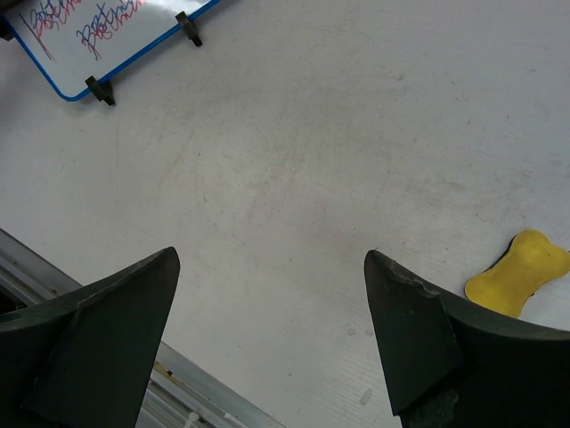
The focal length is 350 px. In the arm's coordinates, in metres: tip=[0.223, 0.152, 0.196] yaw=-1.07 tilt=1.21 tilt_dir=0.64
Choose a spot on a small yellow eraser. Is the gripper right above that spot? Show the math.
Small yellow eraser: pixel (533, 262)
Going straight down, the gripper lands at: (348, 293)
Gap right in the image ≈ 0.141 m
Gap up in the image ≈ 0.016 m
Image right, in the arm's axes = (cos(yaw), sin(yaw)) = (cos(-1.07), sin(-1.07)) = (0.480, -0.877)
Image up, in the arm's axes = (-sin(yaw), cos(yaw)) = (0.877, 0.480)
Move = gap right * image right + gap up * image up = 0.141 * (0.480, -0.877) + 0.016 * (0.877, 0.480) = (0.082, -0.116) m
New position = tip + move = (0.223, 0.152) + (0.082, -0.116) = (0.305, 0.036) m
Length of the move = sqrt(0.082^2 + (-0.116)^2) = 0.142 m
Lined up (within 0.02 m)? 0.142 >= 0.02, so no
